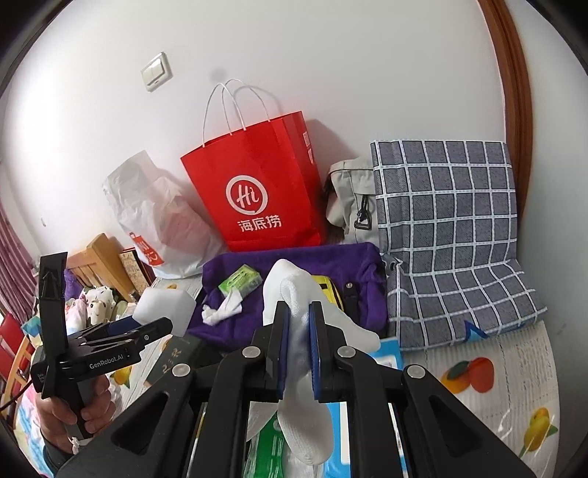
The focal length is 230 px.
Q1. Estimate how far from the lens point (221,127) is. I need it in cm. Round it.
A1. 44 cm

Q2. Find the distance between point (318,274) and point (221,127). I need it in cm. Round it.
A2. 39 cm

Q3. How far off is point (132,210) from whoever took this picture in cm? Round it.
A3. 38 cm

